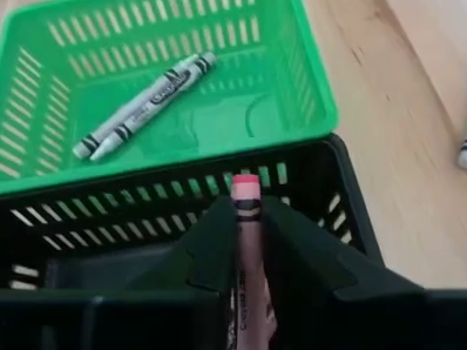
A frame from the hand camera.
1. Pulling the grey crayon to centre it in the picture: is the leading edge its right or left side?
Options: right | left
right
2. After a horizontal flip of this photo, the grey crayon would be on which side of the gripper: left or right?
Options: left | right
right
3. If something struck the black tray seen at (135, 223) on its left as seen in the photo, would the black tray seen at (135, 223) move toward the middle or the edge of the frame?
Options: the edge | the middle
the middle
